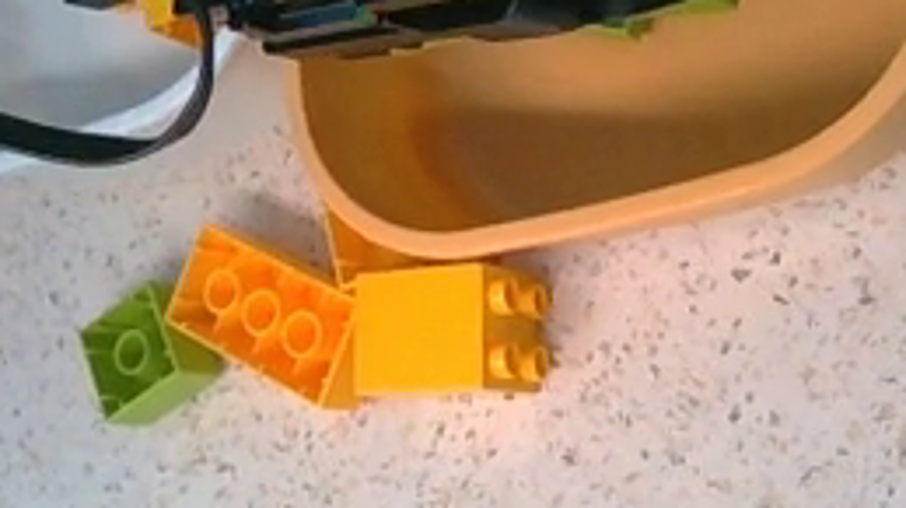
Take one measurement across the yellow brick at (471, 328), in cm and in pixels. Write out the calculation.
Actual size: about 4.8 cm
Endpoints: (355, 334), (541, 325)
Size in pixels = sqrt((541 - 355)^2 + (334 - 325)^2) = 186 px
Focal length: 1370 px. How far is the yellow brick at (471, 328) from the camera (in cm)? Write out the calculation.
Depth = focal length * actual size / size in pixels = 1370 * 4.8 / 186 = 35.4 cm
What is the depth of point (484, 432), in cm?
36.9
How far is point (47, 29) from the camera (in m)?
0.478
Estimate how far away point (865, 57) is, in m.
0.335
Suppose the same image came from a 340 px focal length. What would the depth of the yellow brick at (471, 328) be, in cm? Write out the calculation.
Depth = focal length * actual size / size in pixels = 340 * 4.8 / 186 = 8.8 cm
